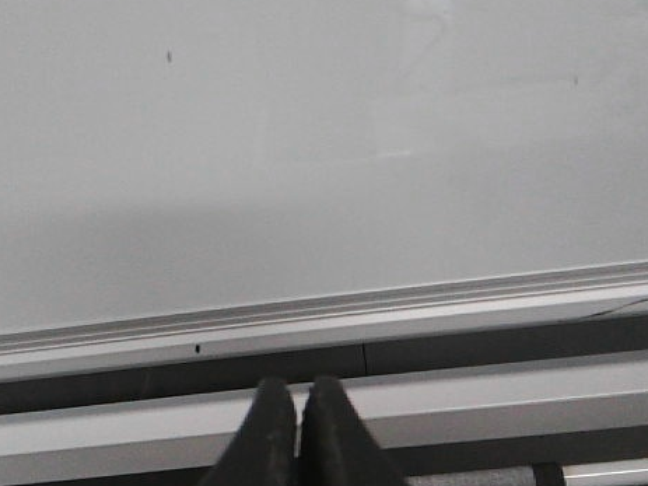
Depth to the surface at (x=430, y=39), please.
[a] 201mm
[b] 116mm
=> a
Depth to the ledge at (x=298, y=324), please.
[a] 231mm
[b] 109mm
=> a
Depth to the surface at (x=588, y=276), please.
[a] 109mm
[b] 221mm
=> b
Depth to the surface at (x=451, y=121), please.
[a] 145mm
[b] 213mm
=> b
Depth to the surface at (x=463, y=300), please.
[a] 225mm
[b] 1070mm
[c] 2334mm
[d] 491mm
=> a
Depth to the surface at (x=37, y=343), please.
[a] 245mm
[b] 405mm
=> a
